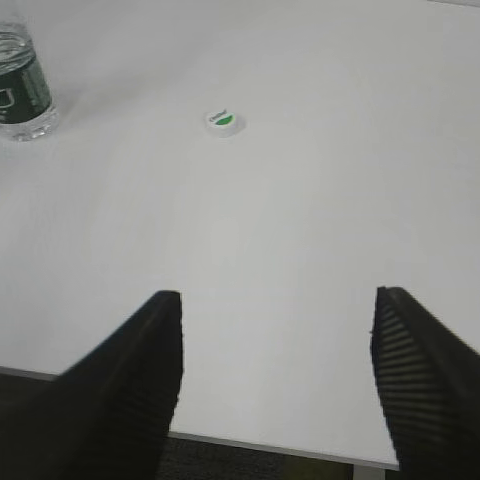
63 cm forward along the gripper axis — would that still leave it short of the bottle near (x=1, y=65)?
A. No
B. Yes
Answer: A
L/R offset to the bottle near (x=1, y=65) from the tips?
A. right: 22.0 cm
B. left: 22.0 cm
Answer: B
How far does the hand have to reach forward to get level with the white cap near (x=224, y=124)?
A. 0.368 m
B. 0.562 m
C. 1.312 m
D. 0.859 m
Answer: A
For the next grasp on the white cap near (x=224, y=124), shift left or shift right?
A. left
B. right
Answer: A
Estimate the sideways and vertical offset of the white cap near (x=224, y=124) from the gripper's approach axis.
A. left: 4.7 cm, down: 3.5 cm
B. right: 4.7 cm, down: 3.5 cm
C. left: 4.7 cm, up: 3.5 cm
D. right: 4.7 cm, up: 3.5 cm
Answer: A
